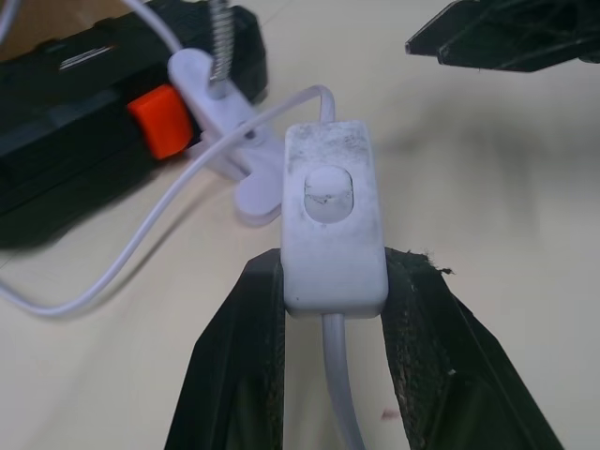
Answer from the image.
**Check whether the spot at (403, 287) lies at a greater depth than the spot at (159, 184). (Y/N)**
N

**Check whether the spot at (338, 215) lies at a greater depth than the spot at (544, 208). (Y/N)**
N

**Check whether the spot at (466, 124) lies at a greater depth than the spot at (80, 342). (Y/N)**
Y

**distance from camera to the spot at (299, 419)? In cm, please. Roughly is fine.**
13

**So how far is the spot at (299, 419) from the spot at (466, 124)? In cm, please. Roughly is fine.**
21

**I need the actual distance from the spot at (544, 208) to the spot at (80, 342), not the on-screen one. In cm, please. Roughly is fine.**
25

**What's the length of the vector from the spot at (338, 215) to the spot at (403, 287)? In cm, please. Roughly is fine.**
2

